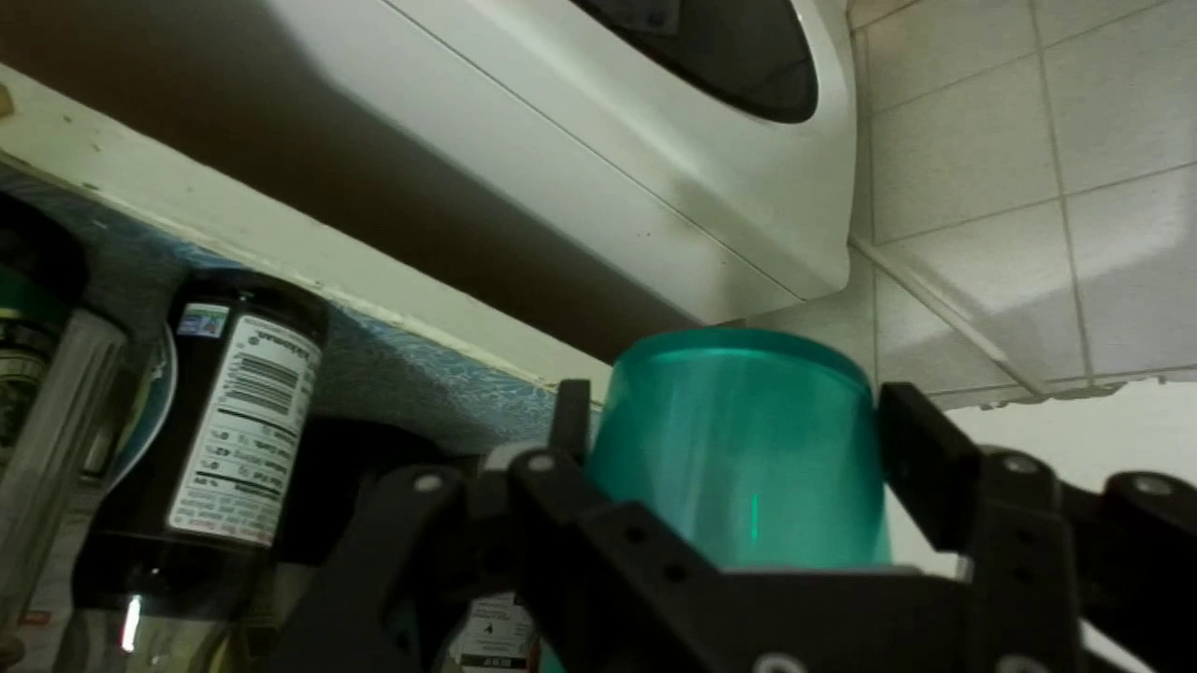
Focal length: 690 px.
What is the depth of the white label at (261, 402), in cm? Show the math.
Actual size ≈ 6.2 cm
Opposite edges: (217, 535), (286, 328)
Size in the image = √((286 − 217)² + (535 − 328)²) = 218 px
Distance from the camera = focal length × actual size / size in the image = 690 × 6.2 / 218 = 19.6 cm
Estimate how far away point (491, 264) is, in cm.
40.1
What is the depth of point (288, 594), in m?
0.376
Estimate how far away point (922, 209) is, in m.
0.444
